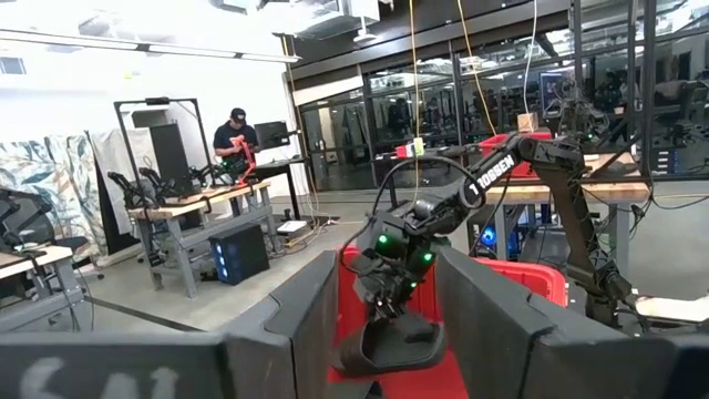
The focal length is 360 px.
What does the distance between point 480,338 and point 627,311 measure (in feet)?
2.906

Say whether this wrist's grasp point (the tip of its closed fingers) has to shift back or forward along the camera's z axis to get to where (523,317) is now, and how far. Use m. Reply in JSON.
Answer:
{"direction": "back", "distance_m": 0.046}

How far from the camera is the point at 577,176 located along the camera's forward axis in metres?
0.621

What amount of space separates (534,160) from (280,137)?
15.126 feet

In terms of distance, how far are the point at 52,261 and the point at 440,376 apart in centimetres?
292.9

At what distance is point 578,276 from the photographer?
717 mm

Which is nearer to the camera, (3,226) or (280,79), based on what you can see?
(3,226)

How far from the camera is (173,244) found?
3.472m

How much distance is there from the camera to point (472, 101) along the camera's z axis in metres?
5.267

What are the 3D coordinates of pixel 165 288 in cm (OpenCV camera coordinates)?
(-201.7, 90.2, 375.8)

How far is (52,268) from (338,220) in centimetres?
331.5

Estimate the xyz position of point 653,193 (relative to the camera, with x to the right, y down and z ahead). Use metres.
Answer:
(1.484, -0.049, 1.775)

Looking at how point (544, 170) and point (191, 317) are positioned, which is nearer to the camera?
point (544, 170)

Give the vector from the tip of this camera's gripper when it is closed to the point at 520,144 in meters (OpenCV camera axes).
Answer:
(0.265, -0.118, 0.493)

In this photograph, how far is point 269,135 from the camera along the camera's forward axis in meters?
4.772

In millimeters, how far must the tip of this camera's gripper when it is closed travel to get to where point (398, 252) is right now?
462

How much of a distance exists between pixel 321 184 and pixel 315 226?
5.022ft

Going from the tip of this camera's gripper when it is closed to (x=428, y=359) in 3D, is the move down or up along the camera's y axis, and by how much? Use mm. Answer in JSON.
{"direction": "down", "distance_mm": 218}

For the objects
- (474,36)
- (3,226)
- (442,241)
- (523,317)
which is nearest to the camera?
(523,317)

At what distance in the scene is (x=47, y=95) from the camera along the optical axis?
4221 millimetres

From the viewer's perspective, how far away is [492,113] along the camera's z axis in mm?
5121

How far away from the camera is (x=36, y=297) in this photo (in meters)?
2.579

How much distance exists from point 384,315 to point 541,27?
5.638 m

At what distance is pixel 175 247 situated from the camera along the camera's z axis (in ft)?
11.296

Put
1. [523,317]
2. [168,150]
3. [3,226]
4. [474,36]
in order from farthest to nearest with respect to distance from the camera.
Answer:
[474,36] → [168,150] → [3,226] → [523,317]

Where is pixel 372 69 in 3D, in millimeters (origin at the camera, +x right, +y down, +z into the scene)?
(257, -2167, 5798)
